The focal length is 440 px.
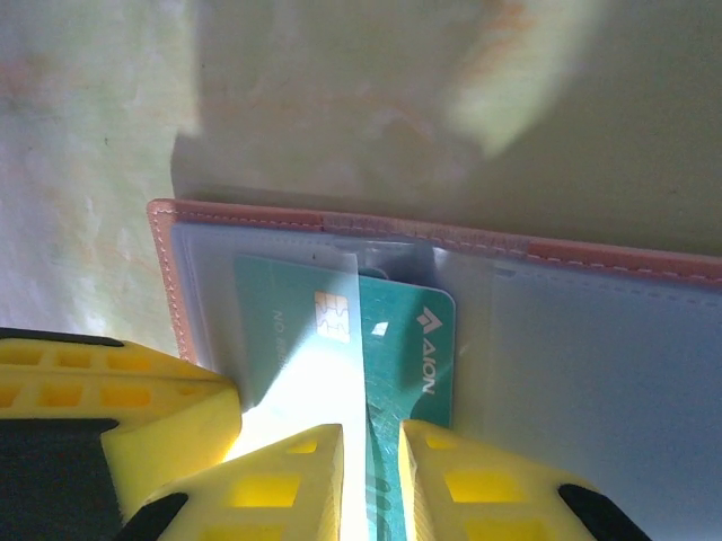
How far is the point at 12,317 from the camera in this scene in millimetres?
228

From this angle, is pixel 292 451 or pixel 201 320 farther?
pixel 201 320

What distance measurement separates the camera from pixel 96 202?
147 mm

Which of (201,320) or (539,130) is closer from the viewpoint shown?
(539,130)

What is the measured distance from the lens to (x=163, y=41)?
0.347 feet

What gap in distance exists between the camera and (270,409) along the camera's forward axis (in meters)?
0.121

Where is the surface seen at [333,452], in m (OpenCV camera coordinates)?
(-0.005, 0.032, 0.076)

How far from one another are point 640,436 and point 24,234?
0.228 metres

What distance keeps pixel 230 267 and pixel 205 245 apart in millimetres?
10

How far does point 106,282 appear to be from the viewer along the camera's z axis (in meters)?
0.161

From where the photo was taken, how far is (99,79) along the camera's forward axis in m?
0.124

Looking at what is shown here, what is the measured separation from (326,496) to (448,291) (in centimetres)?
4.1

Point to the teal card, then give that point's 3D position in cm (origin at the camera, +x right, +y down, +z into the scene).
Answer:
(411, 337), at (0.9, 1.3, 8.8)

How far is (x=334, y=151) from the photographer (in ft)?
0.296

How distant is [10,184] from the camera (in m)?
0.178

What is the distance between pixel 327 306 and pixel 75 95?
10.7 centimetres

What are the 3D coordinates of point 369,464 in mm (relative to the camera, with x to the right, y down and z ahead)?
(1, 48, 107)

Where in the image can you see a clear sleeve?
(288,337)

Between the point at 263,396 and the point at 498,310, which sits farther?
the point at 263,396
